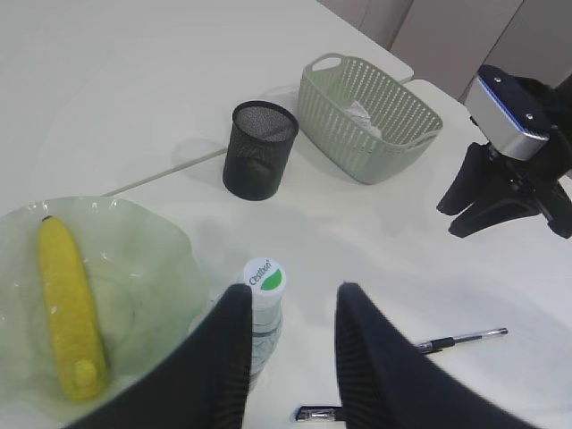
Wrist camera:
the banana at (67, 308)/the point at (485, 296) farther from lens	point at (485, 296)
the point at (4, 125) z-depth (mm)	569
the point at (91, 85) depth estimate (mm)	666
far object the point at (384, 342) vs the point at (340, 241)	point at (340, 241)
the point at (365, 180) distance from viewpoint (mm)	659
d(the point at (121, 191), the point at (4, 125)) (mm)	182
lens-to-point at (121, 191) distance (mm)	544
